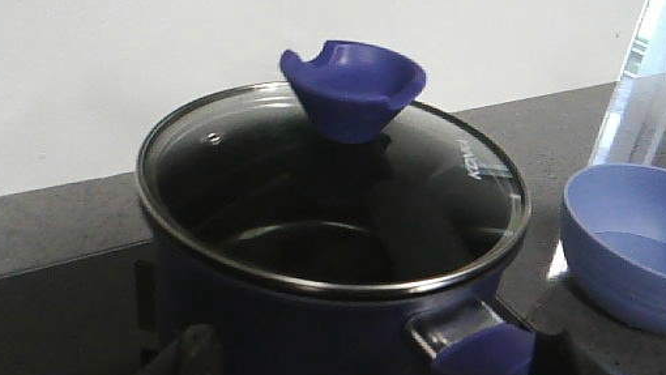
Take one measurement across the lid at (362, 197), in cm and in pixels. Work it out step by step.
Physical size ≈ 15.7 cm
Opposite edges: (138, 163), (525, 223)
Size in the image = √((525 − 138)² + (223 − 163)²) = 392 px
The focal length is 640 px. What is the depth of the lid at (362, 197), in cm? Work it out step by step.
Depth = focal length × physical size ÷ size in the image = 640 × 15.7 ÷ 392 = 25.6 cm
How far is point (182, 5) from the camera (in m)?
0.473
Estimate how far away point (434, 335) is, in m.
0.223
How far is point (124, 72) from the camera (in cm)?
47.5
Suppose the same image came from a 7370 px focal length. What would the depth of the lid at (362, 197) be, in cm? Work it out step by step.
Depth = focal length × physical size ÷ size in the image = 7370 × 15.7 ÷ 392 = 295.2 cm
